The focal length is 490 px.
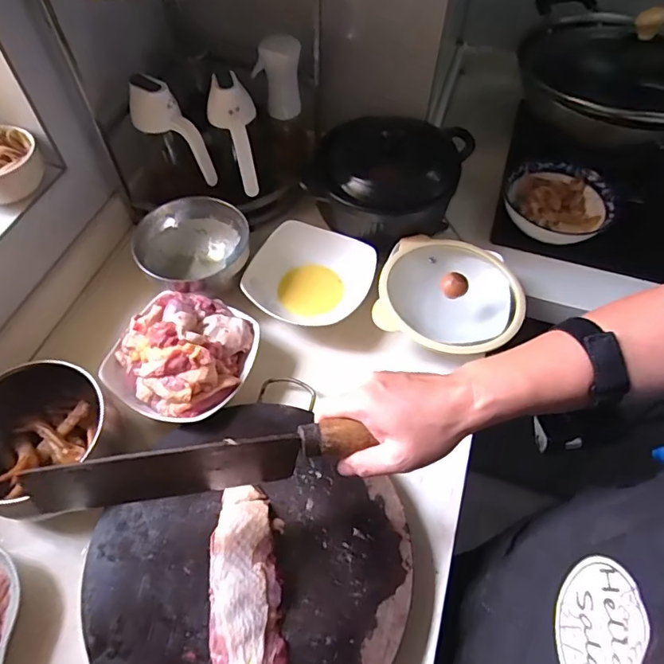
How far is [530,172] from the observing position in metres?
0.81

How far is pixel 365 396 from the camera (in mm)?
397

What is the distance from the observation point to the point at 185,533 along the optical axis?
50.8 centimetres

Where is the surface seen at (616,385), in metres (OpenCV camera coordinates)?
(0.217, 0.041, 0.373)

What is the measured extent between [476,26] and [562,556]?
3.593ft

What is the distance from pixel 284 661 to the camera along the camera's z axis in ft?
1.45

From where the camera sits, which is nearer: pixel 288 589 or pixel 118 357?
pixel 288 589

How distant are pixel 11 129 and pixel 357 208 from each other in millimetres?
444

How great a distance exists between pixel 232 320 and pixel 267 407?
0.12 metres

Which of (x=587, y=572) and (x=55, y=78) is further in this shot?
(x=55, y=78)

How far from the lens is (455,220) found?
0.87 meters

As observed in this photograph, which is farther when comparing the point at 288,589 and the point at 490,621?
the point at 288,589

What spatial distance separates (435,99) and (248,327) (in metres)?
0.81

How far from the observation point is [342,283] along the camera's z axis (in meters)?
0.72

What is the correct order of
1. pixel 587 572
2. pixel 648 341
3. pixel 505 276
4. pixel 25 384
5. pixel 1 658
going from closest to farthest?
pixel 587 572
pixel 648 341
pixel 1 658
pixel 25 384
pixel 505 276

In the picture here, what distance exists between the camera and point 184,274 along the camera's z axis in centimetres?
73.6

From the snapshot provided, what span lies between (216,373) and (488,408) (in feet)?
1.04

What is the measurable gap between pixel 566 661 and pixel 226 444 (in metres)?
0.25

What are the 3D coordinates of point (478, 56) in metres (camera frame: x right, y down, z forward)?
(0.305, -0.573, 1.016)

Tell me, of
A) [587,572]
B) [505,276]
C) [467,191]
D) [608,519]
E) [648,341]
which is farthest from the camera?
[467,191]

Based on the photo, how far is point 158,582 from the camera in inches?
19.00

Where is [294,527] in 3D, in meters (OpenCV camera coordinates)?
(-0.039, 0.205, 0.512)

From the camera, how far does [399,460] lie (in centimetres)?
38.1
